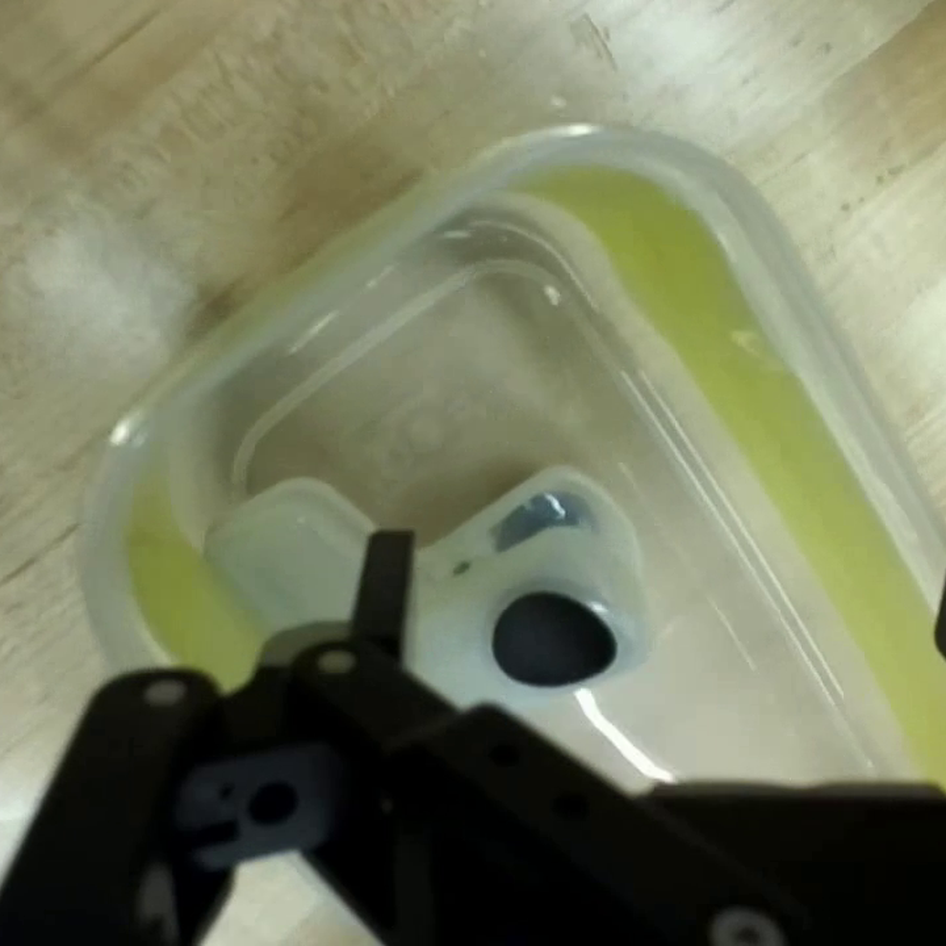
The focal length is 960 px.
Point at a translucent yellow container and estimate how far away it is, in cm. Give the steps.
Location: (544, 382)
Opposite edges: (116, 428), (914, 473)
Apparent size = sqrt((914 - 116)**2 + (473 - 428)**2) = 799 px
True size ~ 18.0 cm
Depth = focal length * true size / apparent size = 960 * 18.0 / 799 = 21.6 cm
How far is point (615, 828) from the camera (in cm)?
8.2
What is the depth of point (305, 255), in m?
0.19
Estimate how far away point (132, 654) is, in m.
0.20
